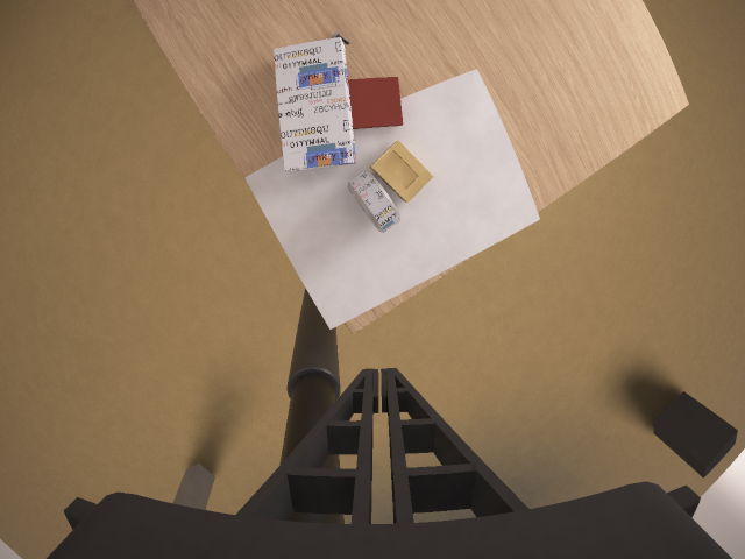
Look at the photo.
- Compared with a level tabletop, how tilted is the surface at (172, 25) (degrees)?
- approximately 0 degrees
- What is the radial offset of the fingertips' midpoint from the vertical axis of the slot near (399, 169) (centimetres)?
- approximately 12 centimetres
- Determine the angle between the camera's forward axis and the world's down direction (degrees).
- approximately 17 degrees
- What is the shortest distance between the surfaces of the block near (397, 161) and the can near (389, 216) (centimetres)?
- approximately 1 centimetre
